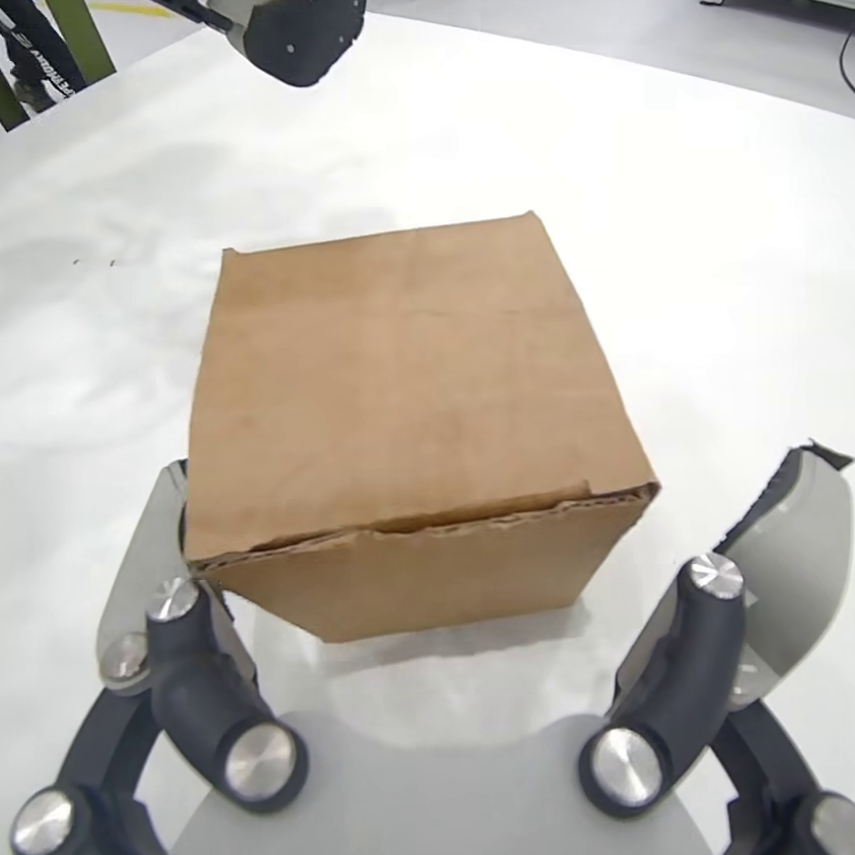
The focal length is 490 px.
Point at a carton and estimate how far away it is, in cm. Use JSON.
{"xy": [410, 403], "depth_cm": 9.6}
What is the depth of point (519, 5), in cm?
227.4
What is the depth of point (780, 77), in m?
1.737
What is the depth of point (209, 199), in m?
0.280
